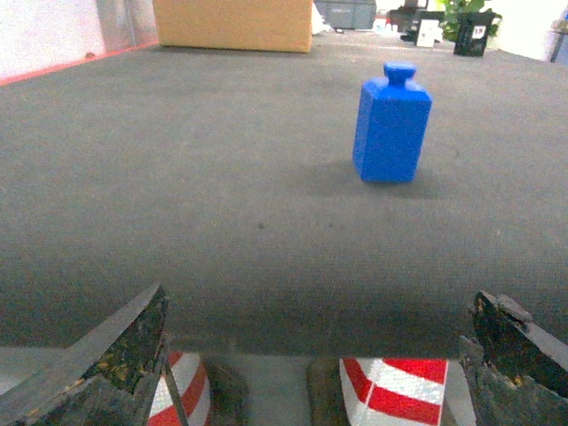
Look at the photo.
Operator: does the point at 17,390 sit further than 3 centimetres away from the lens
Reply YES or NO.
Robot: YES
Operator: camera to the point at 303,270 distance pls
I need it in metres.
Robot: 0.215
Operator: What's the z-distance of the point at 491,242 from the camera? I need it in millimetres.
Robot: 234
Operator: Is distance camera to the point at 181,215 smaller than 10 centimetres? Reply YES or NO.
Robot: NO
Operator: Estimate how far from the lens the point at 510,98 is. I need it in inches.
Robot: 24.3
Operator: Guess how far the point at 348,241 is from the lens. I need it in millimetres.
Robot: 230
